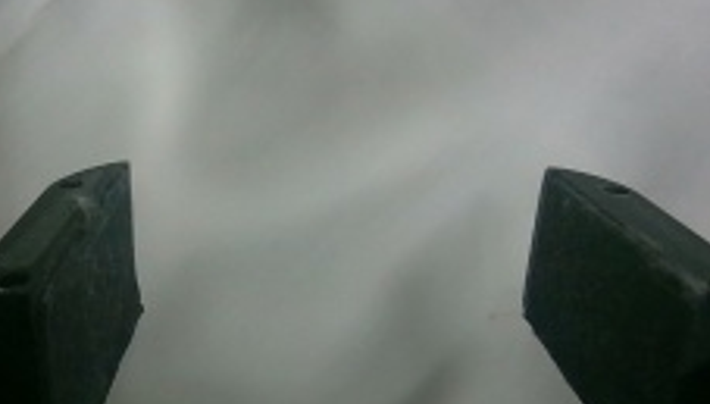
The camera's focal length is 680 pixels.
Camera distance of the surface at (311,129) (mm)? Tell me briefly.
The camera sees the surface at (311,129) at a depth of 191 mm.
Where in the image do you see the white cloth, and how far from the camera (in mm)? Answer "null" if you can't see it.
(420,54), 217 mm
